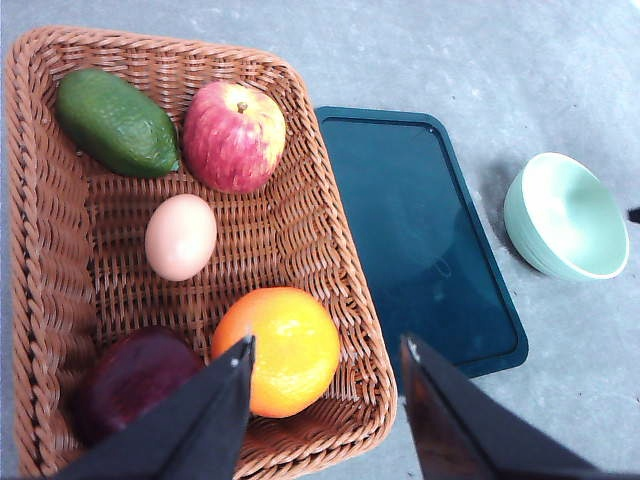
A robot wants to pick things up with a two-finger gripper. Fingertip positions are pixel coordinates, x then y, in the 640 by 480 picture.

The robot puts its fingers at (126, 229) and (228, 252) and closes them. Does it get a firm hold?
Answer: Yes

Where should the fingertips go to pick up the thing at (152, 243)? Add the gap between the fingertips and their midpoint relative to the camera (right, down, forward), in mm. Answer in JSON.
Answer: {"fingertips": [[128, 233], [225, 257]], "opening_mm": 65, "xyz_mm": [-106, 5, 312]}

